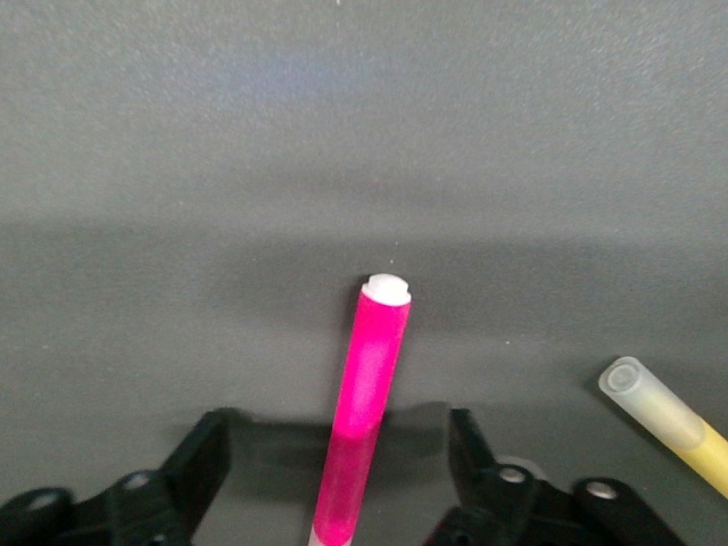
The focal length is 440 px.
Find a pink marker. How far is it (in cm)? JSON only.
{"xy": [382, 309], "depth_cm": 12.7}
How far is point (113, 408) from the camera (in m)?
0.147
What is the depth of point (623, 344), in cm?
14.5
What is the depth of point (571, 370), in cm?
14.7
